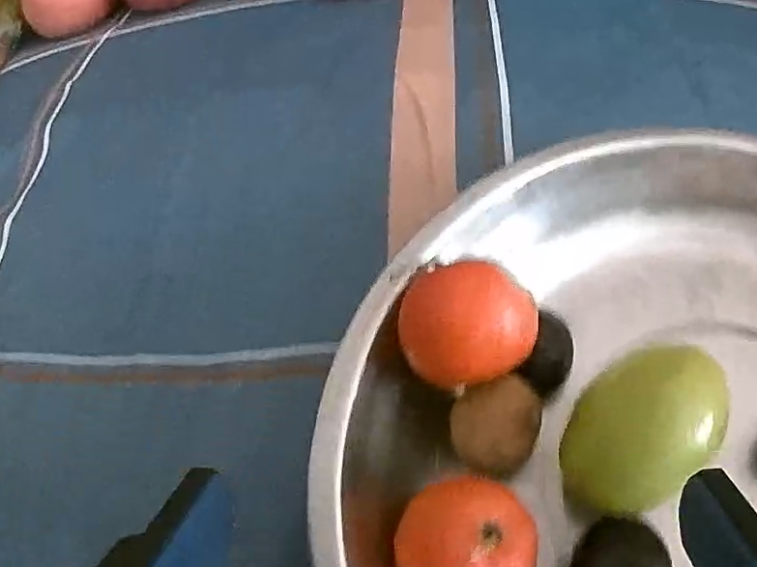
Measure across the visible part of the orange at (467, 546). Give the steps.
Real size ≈ 3.5 cm
Endpoints: (393, 546), (538, 546)
Apparent size = 538 − 393 = 145 px
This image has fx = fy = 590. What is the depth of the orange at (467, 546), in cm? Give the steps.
Distance from the camera = focal length × real size / apparent size = 590 × 3.5 / 145 = 14.2 cm
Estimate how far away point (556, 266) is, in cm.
19.6
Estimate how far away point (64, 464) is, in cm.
17.2
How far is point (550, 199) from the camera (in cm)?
18.9
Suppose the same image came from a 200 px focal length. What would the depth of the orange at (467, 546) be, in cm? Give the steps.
Distance from the camera = focal length × real size / apparent size = 200 × 3.5 / 145 = 4.8 cm
